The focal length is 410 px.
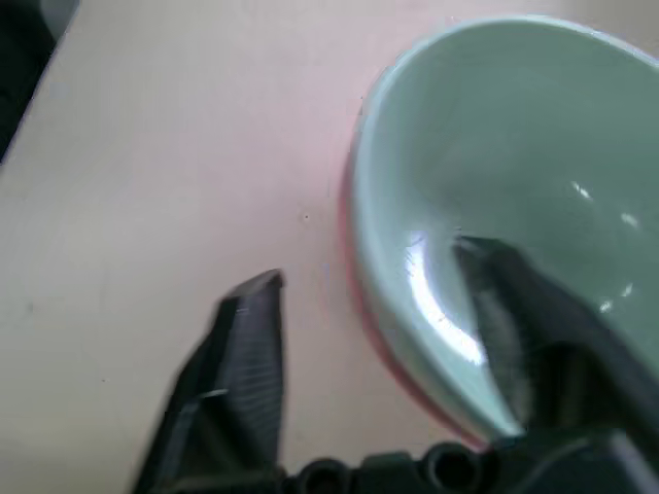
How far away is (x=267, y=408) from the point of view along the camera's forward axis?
0.251 ft

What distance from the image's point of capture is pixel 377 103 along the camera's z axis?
0.347 ft

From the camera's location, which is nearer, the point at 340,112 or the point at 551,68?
the point at 551,68

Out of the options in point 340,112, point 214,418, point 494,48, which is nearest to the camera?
point 214,418

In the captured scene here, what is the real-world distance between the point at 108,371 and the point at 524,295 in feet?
0.419

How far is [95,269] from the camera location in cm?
13.9

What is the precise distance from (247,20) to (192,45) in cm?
2.7

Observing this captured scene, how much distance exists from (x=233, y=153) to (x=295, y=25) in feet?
0.218

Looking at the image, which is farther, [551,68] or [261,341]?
[551,68]

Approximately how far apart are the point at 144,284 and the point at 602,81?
16.5 cm

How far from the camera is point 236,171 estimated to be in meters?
0.156

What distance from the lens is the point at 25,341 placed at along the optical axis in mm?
131

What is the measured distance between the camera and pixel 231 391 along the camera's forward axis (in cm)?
6.6

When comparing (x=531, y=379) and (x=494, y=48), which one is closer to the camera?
(x=531, y=379)

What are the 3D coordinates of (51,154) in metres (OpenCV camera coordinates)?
(-0.100, -0.034, 0.147)

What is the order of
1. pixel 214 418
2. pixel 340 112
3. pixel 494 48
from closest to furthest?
pixel 214 418 → pixel 494 48 → pixel 340 112

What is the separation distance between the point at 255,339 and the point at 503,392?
0.049 m

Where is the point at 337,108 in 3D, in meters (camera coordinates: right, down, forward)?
(0.005, -0.058, 0.171)

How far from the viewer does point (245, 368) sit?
0.072m

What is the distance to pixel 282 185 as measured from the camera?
0.518 ft

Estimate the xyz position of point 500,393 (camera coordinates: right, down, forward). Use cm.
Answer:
(3.4, 2.9, 7.9)

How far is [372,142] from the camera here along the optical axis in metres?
0.107

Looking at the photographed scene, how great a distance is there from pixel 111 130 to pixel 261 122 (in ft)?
0.183
